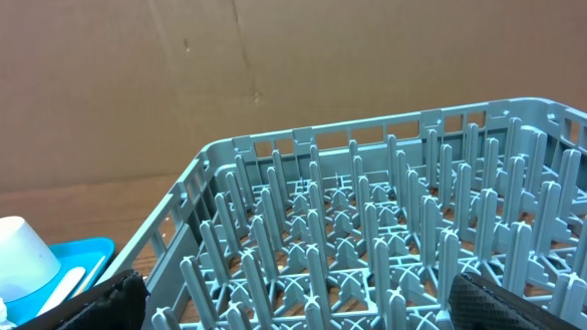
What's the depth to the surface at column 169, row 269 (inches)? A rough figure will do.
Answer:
Approx. 13 in
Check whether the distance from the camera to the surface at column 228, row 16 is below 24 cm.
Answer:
Nope
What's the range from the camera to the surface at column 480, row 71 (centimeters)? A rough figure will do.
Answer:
Approx. 54 cm
